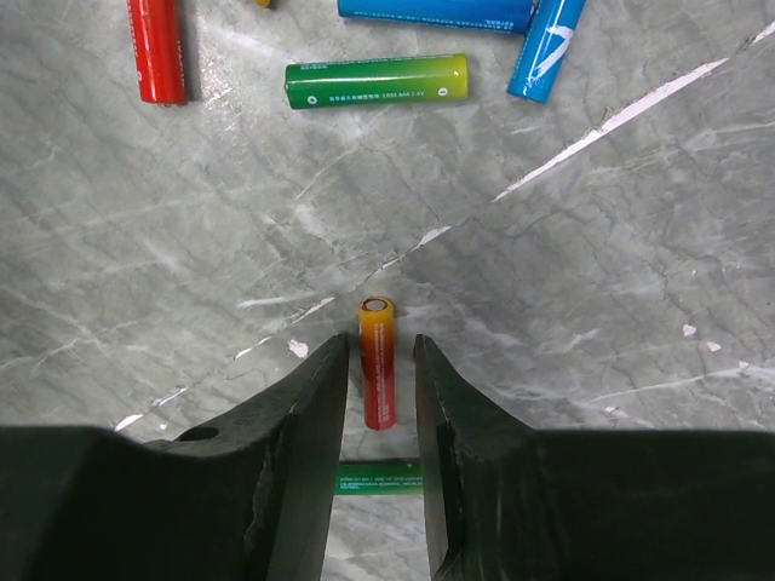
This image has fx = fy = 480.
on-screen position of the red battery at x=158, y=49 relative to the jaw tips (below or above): Above.
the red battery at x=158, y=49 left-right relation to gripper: Left.
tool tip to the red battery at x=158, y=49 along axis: 3.1 cm.
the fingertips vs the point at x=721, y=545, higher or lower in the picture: Higher.
